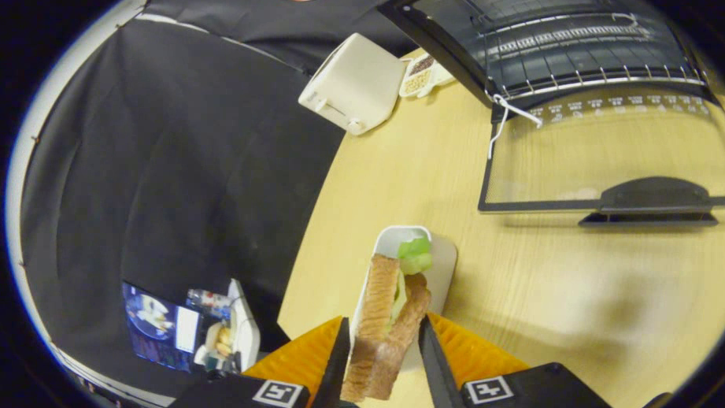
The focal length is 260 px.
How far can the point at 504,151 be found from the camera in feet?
0.778

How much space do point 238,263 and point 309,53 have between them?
2.786 feet

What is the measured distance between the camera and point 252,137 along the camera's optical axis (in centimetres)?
78.5

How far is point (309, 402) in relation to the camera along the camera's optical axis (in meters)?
0.059

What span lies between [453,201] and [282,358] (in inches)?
9.51

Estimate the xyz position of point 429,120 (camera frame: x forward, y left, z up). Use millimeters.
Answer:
(365, -99, 147)

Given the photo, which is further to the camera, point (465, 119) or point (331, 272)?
point (331, 272)

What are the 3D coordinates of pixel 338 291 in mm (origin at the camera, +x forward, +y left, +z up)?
(378, 39, -155)

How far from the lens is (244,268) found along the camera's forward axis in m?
0.807

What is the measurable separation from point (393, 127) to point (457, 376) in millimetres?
440

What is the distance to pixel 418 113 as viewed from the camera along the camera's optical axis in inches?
15.65

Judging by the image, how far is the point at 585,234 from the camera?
0.483 ft

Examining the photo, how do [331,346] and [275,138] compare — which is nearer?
[331,346]

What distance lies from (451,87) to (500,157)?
19.8cm

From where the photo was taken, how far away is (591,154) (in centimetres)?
15.7

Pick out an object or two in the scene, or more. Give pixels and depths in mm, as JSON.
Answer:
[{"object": "sandwich", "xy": [385, 324], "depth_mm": 116}, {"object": "small white tray", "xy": [444, 265], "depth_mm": 224}, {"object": "pale wooden worktop", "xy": [582, 285], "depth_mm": 132}]

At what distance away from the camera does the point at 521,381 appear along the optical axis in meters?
0.052

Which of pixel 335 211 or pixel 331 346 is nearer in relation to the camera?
pixel 331 346
